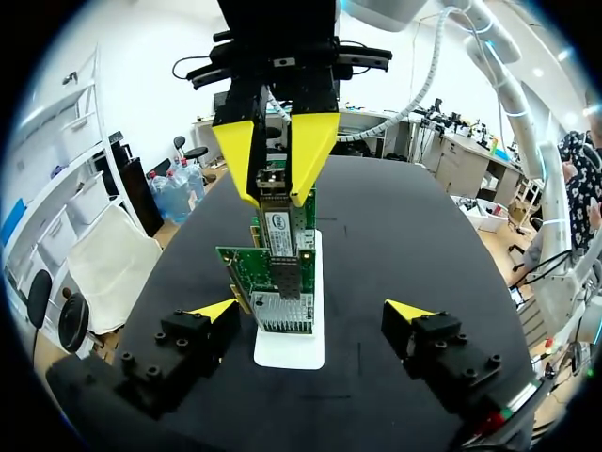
**How far apart, point to point, are the silver optical module at x=272, y=185 and the surface at x=215, y=107?**
344.1 centimetres

**Please report the distance between the lens and the silver optical module at x=272, y=185.**
7.9 centimetres

**what depth is the surface at x=385, y=110 at**
228.2 centimetres

**Length of the straight line joining the surface at x=242, y=353 and the surface at x=437, y=100?**
252.2 centimetres

